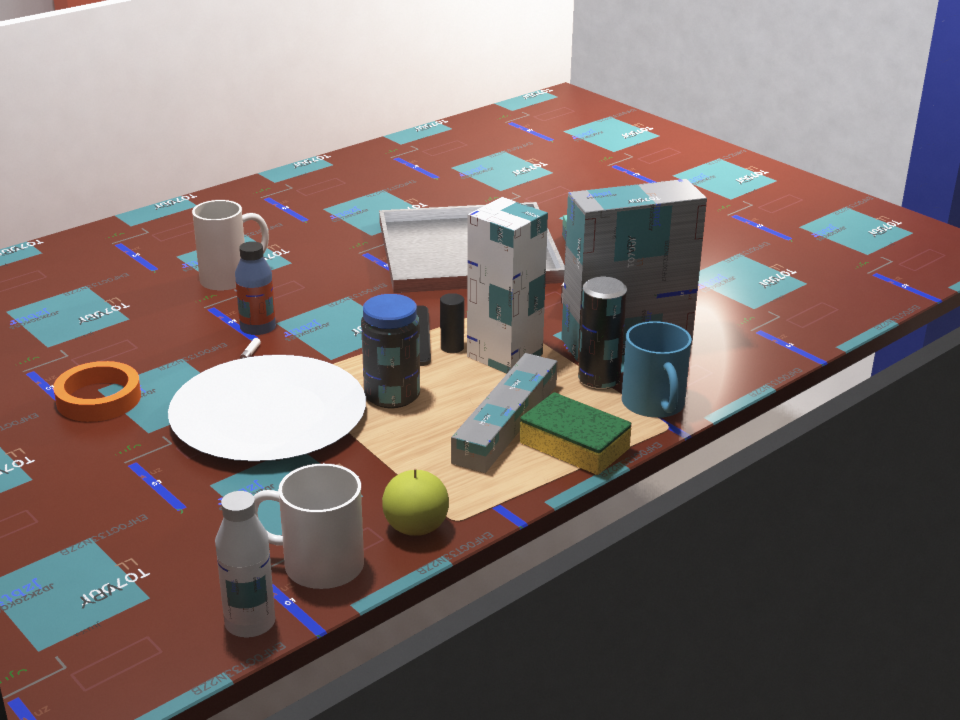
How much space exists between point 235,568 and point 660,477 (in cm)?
182.6

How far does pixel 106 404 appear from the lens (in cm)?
161.7

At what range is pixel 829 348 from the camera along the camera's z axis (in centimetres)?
178.9

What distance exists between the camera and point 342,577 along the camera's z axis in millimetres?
1367

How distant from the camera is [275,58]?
86.92 inches

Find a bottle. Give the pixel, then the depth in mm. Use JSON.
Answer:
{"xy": [244, 568], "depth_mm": 1262}

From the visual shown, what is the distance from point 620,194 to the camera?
1691 mm

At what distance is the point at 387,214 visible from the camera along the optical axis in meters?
2.099

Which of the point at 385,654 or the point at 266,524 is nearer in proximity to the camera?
the point at 385,654

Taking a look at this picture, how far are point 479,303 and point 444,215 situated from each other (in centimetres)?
44.2

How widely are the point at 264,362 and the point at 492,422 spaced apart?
0.332 metres

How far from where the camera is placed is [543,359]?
168.1 centimetres

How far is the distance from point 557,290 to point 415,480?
58.0 centimetres

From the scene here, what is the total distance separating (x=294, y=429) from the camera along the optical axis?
160.3cm

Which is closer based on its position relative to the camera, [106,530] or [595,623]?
[595,623]

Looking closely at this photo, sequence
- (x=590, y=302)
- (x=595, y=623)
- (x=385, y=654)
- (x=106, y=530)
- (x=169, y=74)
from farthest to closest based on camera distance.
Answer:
1. (x=169, y=74)
2. (x=590, y=302)
3. (x=106, y=530)
4. (x=595, y=623)
5. (x=385, y=654)

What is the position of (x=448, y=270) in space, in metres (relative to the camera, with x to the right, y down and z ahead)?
(-0.045, -0.129, 1.966)

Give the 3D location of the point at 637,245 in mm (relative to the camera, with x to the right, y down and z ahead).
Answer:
(195, -142, 1690)
